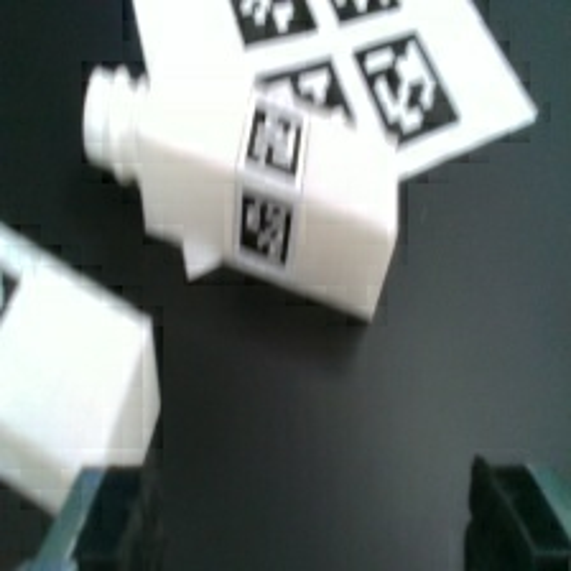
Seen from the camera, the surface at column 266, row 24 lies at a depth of 0.233 metres.
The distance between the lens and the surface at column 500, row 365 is 0.176 metres.
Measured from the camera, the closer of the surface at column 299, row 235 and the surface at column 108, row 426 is the surface at column 108, row 426.
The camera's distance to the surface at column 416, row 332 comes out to 0.175 metres.
